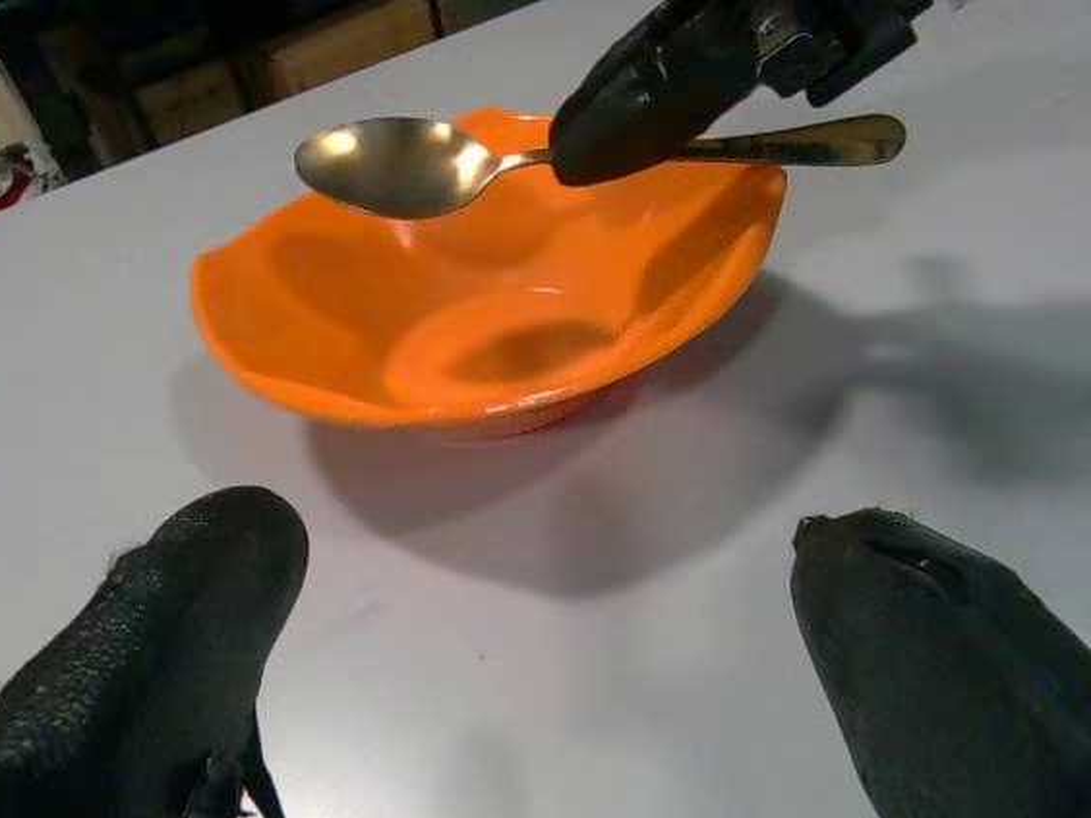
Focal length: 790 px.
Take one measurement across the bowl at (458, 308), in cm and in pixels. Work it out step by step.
Real size ~ 16.5 cm
Opposite edges: (203, 338), (752, 275)
Size in the image = sqrt((752 - 203)**2 + (338 - 275)**2) = 553 px
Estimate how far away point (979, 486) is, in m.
0.219
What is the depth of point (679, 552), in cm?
22.5
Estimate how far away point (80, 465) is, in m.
0.313
